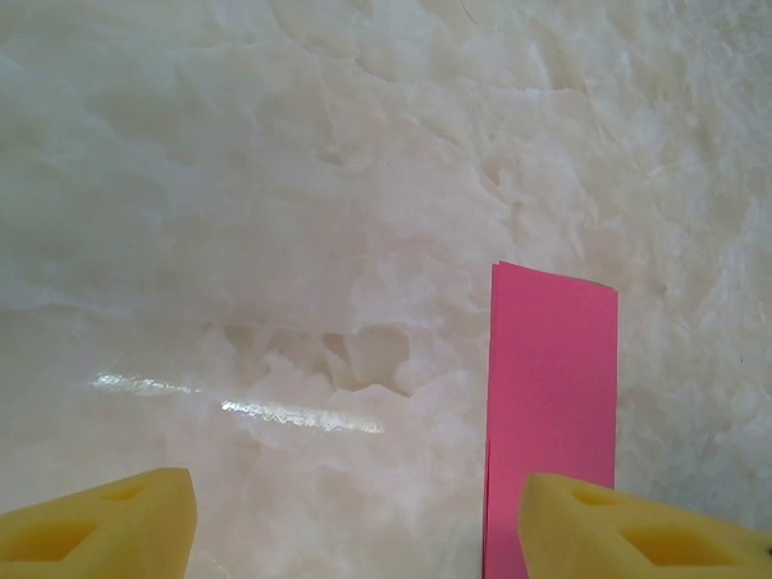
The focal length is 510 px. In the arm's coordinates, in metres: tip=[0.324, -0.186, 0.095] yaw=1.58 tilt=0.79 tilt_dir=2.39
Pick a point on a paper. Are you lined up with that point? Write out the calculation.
Paper: at (554, 323)
Where the gripper would land if lowered straight down: (210, 435)
Error right in the image ≈ 0.172 m
Error up in the image ≈ 0.042 m
Image right, in the arm's axes = (cos(yaw), sin(yaw)) = (cos(1.58), sin(1.58)) = (-0.009, 1.000)
Image up, in the arm's axes = (-sin(yaw), cos(yaw)) = (-1.000, -0.009)
Move = error right × image right + error up × image up = 0.172 × (-0.009, 1.000) + 0.042 × (-1.000, -0.009) = (-0.044, 0.172) m
New position = tip + move = (0.324, -0.186) + (-0.044, 0.172) = (0.280, -0.014) m
Length of the move = √((-0.044)² + 0.172²) = 0.178 m
Lined up (within 0.02 m)? 0.178 ≥ 0.02, so no
